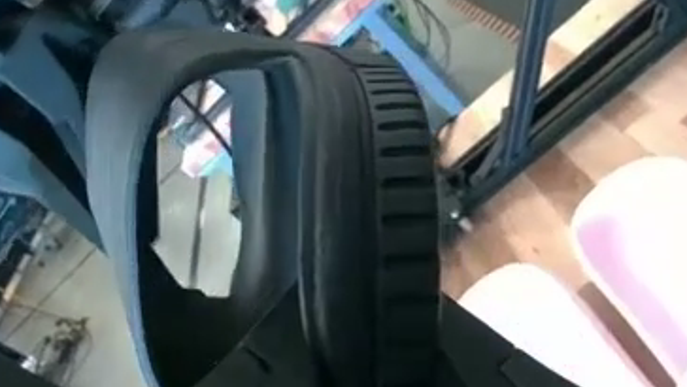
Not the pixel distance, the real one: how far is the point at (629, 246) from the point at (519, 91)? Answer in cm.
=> 35.6
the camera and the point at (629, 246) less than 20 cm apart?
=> no
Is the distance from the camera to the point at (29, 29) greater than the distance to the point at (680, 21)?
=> no
